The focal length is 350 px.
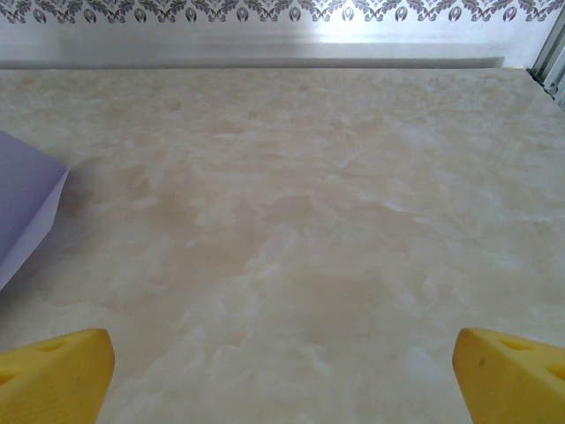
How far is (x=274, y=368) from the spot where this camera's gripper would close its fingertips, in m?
0.087

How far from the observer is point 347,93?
0.352 metres

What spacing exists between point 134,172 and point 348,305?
19.2cm

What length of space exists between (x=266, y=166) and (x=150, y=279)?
4.82 inches

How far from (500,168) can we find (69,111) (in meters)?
0.391

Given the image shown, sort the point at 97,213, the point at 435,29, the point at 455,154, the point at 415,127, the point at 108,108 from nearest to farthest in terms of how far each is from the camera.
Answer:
the point at 97,213 < the point at 455,154 < the point at 415,127 < the point at 108,108 < the point at 435,29

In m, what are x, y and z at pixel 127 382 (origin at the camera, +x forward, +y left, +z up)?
(0.167, 0.075, -0.080)

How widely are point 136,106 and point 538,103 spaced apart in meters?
0.392

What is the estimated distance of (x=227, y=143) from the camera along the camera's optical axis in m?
0.296

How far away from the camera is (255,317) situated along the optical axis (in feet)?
0.619

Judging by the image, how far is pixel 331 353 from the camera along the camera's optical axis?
0.175m

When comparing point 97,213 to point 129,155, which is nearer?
point 97,213

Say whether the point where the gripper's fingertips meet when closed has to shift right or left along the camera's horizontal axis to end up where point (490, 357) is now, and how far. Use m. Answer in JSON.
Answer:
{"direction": "right", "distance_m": 0.047}

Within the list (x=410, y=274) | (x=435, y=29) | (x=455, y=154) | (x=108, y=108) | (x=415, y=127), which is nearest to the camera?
(x=410, y=274)

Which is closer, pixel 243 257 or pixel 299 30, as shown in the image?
pixel 243 257

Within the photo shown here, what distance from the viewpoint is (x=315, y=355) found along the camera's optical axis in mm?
174

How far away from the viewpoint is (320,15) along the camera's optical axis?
392 millimetres

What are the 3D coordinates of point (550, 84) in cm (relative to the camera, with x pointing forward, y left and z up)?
(39.4, -30.7, 15.1)

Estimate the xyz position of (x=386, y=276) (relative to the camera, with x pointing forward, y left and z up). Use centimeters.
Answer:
(20.5, -6.1, -3.6)

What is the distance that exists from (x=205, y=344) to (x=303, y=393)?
2.16 inches

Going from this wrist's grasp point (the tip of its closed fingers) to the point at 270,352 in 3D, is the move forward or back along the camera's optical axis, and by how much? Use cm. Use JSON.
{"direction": "forward", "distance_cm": 8.3}

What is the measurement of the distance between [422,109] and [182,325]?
0.284 m

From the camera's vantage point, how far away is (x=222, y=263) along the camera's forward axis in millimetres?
213

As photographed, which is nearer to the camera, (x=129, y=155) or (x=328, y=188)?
(x=328, y=188)

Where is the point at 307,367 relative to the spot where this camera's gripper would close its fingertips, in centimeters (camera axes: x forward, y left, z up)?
(7.7, -1.2, -3.9)

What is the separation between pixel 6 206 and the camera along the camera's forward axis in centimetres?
22.5

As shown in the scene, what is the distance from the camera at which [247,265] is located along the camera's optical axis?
0.694 feet
